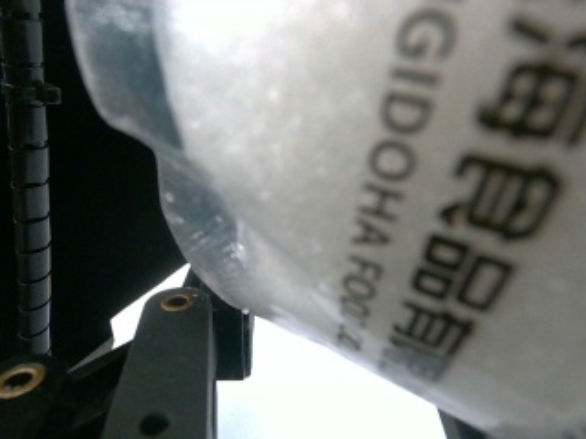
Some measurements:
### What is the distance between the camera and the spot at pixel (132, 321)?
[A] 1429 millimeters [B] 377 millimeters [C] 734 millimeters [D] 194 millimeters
[B] 377 millimeters

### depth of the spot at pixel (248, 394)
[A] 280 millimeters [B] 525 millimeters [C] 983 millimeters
[A] 280 millimeters

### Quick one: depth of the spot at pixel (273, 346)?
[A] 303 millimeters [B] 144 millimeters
[A] 303 millimeters

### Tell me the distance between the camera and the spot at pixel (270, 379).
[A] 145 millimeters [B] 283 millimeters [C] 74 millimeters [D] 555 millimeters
[B] 283 millimeters

